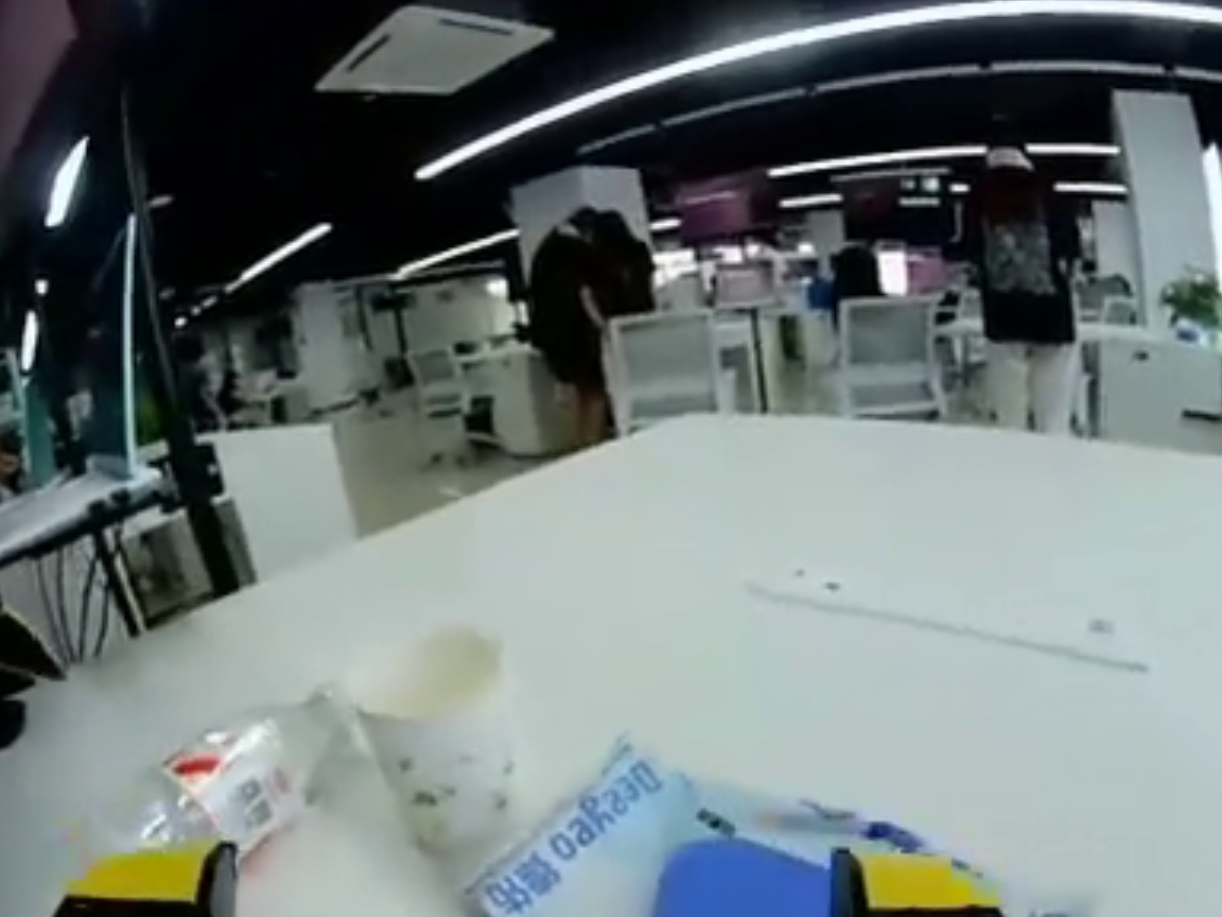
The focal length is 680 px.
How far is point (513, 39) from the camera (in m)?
2.646
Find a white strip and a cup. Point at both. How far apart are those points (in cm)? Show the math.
White strip: at (504, 135), depth ≈ 431.2 cm
Cup: at (447, 673), depth ≈ 28.0 cm
Offset across the image ≈ 322.4 cm
Depth offset = 431.2 − 28.0 = 403.2 cm
Total distance = √(offset across the image² + depth offset²) = √(322.4² + 403.2²) = 516.2 cm
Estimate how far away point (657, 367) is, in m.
2.831
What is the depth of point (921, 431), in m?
0.813
